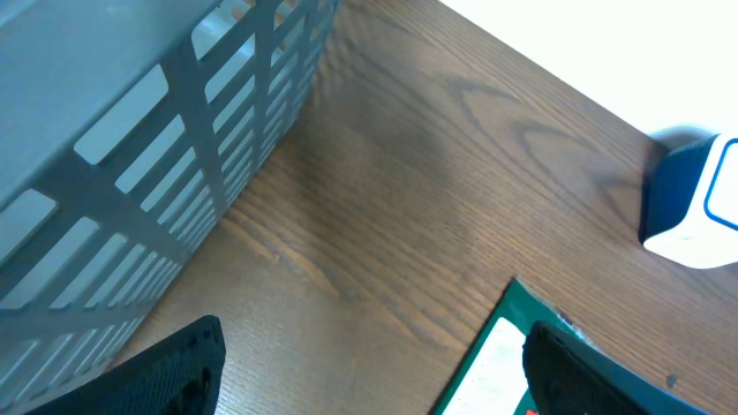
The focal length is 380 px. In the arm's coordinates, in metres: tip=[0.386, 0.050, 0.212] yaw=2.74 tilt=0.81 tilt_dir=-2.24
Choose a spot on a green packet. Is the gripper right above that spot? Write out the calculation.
Green packet: at (486, 390)
Spot straight below the gripper: (294, 332)
Gap right in the picture ≈ 0.165 m
Gap up in the picture ≈ -0.045 m
Picture right, in the arm's axes = (cos(yaw), sin(yaw)) = (cos(2.74), sin(2.74)) = (-0.920, 0.391)
Picture up, in the arm's axes = (-sin(yaw), cos(yaw)) = (-0.391, -0.920)
Move = gap right × picture right + gap up × picture up = 0.165 × (-0.920, 0.391) + (-0.045) × (-0.391, -0.920) = (-0.134, 0.106) m
Target = tip + move = (0.386, 0.050) + (-0.134, 0.106) = (0.252, 0.156) m
Distance to move = √((-0.134)² + 0.106²) = 0.171 m
Lined up (within 0.02 m)? 0.171 ≥ 0.02, so no
